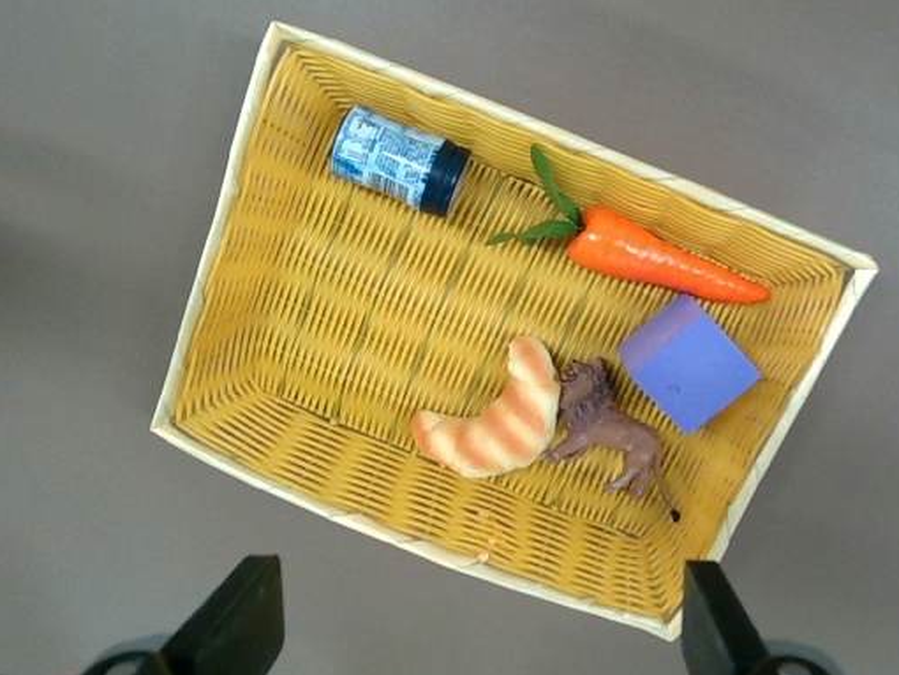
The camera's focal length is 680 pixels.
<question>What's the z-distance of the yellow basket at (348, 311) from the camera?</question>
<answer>The yellow basket at (348, 311) sits about 49.4 cm away.</answer>
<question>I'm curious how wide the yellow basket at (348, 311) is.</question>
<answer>I'd put it at 38.4 cm.</answer>
